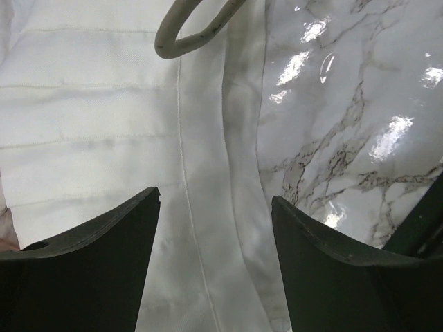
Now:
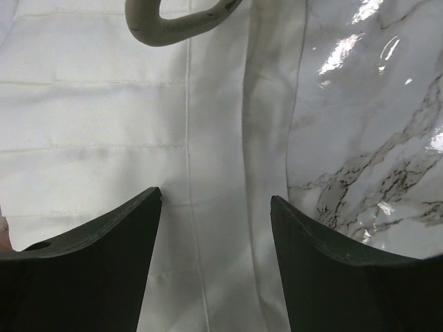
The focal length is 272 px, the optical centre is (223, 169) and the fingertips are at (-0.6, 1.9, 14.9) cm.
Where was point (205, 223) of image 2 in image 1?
[197, 197]
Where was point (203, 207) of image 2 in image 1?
[195, 185]
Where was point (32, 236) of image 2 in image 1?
[43, 220]
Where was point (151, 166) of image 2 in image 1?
[150, 152]
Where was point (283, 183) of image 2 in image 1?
[255, 168]
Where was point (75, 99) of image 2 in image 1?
[82, 100]
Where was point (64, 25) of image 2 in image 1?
[71, 39]
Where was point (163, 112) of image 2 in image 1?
[160, 108]
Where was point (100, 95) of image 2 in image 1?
[105, 95]
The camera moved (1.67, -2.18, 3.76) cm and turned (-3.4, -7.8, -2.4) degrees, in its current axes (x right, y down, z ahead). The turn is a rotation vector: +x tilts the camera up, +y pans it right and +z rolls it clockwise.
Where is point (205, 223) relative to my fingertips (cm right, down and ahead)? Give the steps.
Same point in image 1: (197, 197)
Lens distortion: small
With the camera's turn undone = (197, 197) rotated by (3.4, 7.8, 2.4) degrees = (233, 180)
Disparity in y = 180 − 223 = -43 px
Pixels from centre = 180 − 169 = 11 px
Depth = (focal length × move down − pixels from centre × move ahead) / disparity = (272 × (-2.18) − 11 × 3.76) / (-43) = (-592.96 − 41.36) / (-43) = -634.32 / (-43) = 14.8 cm
Right of the camera = (x − centre x) × depth / focal length = (205 − 223) × 14.8 / 272 = -1.0 cm
Down from the camera = (y − centre y) × depth / focal length = (223 − 169) × 14.8 / 272 = 2.9 cm
From the fingertips = (right, down, depth) − fingertips = (-1.0, 2.9, 14.8) − (-0.6, 1.9, 14.9) = (-0.4, 1.0, -0.1) cm
Between the fingers? yes
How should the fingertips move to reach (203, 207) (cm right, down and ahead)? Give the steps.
Same point in image 1: (195, 185)
Lens distortion: small
With the camera's turn undone = (195, 185) rotated by (3.4, 7.8, 2.4) degrees = (232, 168)
Disparity in y = 168 − 207 = -39 px
Pixels from centre = 168 − 169 = -1 px
Depth = (focal length × move down − pixels from centre × move ahead) / disparity = (272 × (-2.18) − (-1) × 3.76) / (-39) = (-592.96 − (-3.76)) / (-39) = -589.2 / (-39) = 15.1 cm
Right of the camera = (x − centre x) × depth / focal length = (203 − 223) × 15.1 / 272 = -1.1 cm
Down from the camera = (y − centre y) × depth / focal length = (207 − 169) × 15.1 / 272 = 2.1 cm
From the fingertips = (right, down, depth) − fingertips = (-1.1, 2.1, 15.1) − (-0.6, 1.9, 14.9) = (-0.5, 0.2, 0.2) cm
Between the fingers? yes
